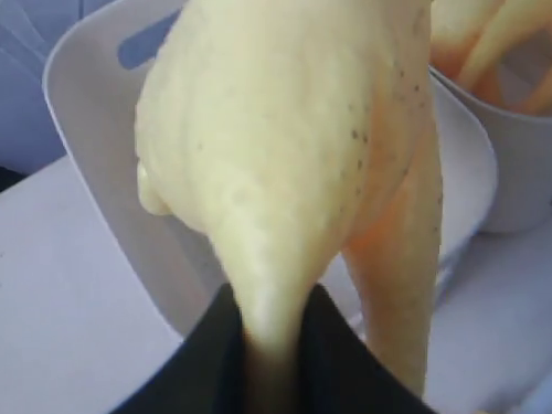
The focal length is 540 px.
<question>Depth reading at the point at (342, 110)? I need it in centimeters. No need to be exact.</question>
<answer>Estimated at 10cm.</answer>
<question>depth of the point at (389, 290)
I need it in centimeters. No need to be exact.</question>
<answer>Its depth is about 14cm.</answer>
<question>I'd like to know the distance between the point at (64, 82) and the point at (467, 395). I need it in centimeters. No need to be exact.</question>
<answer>31cm</answer>
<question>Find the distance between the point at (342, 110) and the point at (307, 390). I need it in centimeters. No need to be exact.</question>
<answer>About 5cm, straight-line.</answer>
